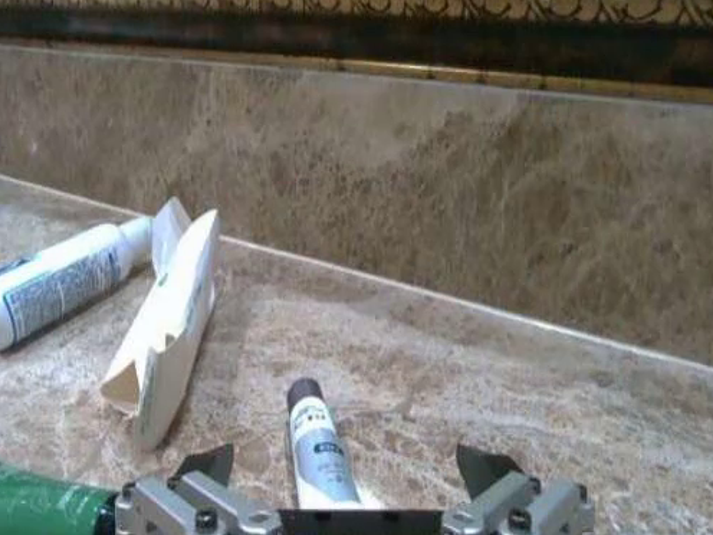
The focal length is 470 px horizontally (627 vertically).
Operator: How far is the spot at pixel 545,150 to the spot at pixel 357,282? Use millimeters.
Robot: They're about 159 millimeters apart.
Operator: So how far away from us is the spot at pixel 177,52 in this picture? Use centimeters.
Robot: I'd estimate 42.7 centimeters.
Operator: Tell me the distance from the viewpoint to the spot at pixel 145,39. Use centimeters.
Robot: That's 43.4 centimeters.
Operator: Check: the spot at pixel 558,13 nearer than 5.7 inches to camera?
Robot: no
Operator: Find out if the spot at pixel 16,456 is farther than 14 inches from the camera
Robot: no
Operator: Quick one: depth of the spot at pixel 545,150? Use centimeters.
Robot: It's 32.7 centimeters away.
